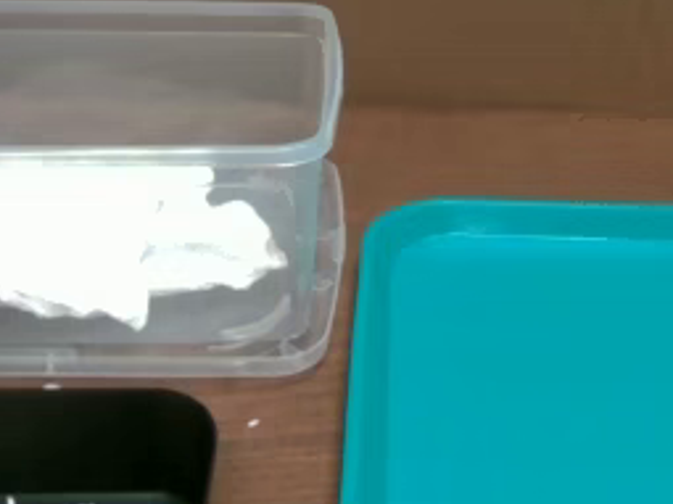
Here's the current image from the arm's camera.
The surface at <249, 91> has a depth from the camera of 49 centimeters.
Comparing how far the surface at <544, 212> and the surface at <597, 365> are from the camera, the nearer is the surface at <597, 365>.
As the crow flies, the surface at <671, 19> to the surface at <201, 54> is 32 centimeters.
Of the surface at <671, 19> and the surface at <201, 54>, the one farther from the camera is the surface at <671, 19>.
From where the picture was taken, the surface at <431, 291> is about 42 centimeters away.
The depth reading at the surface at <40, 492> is 31 centimeters.
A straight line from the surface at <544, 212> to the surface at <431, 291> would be 9 centimeters long.
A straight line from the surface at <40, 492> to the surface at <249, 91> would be 25 centimeters long.
